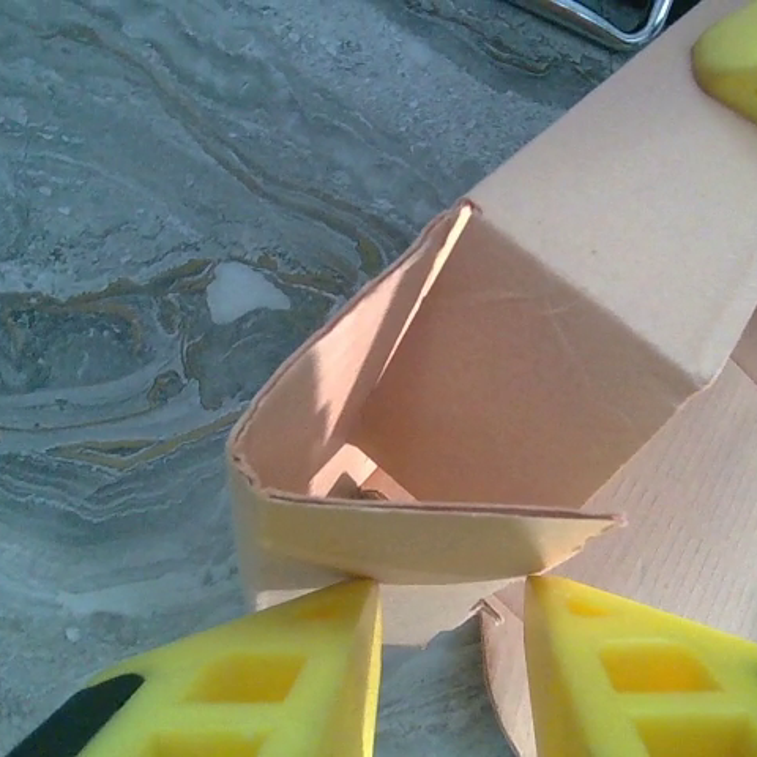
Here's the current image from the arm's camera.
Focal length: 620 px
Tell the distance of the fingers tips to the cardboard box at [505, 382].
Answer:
around 0.036 m
